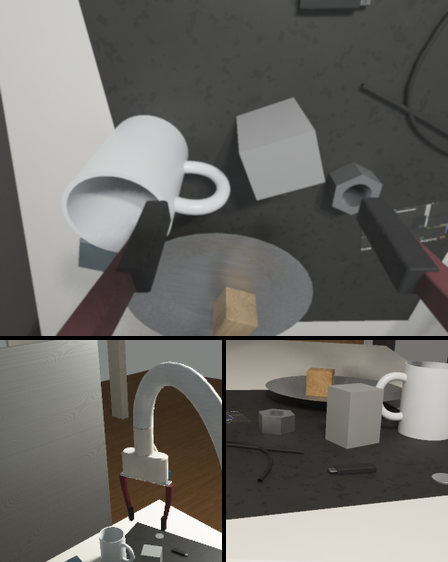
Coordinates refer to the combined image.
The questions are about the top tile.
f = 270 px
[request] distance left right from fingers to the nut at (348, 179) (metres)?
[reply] right by 0.085 metres
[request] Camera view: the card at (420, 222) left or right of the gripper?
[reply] right
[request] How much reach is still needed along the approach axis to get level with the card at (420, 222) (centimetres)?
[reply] 12.6 centimetres
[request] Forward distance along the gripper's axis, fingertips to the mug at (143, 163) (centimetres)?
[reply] 5.2 centimetres
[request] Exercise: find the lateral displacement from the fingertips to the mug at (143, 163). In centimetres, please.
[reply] left by 6.7 centimetres
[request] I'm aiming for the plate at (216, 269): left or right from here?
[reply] left
